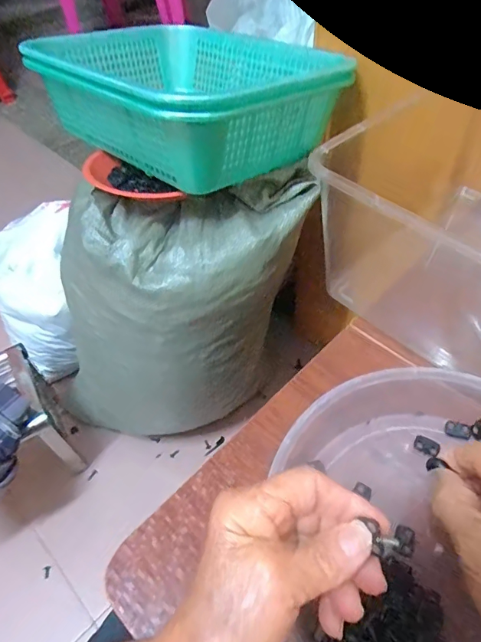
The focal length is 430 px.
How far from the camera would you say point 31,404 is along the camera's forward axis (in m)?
0.698

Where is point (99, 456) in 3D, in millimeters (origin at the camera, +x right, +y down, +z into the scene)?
(-282, 271, 865)

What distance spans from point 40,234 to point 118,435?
43.6 cm

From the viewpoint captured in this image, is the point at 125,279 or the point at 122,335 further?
the point at 122,335

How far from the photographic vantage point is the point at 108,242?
528 millimetres

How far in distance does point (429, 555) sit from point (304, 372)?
159 millimetres

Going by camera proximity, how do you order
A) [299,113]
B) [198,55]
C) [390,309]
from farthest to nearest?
[198,55], [299,113], [390,309]

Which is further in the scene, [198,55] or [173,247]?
[198,55]

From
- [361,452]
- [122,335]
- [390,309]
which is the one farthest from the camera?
[122,335]

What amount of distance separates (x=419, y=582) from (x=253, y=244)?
1.222 feet

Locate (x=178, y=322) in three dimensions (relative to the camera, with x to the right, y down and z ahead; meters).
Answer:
(-0.079, 0.001, 0.557)

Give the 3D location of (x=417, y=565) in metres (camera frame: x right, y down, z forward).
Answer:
(0.114, 0.158, 0.280)

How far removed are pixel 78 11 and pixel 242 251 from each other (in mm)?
2402

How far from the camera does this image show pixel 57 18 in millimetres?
1997

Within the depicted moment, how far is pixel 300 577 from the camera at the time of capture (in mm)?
184

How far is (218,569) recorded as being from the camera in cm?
19.1

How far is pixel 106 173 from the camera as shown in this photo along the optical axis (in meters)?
0.572

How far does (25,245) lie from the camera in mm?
860

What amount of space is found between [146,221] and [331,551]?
1.462 ft

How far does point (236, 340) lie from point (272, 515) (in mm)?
428

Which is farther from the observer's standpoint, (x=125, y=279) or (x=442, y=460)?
(x=125, y=279)

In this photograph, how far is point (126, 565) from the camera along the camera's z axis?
0.292 meters

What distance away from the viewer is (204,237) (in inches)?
21.06
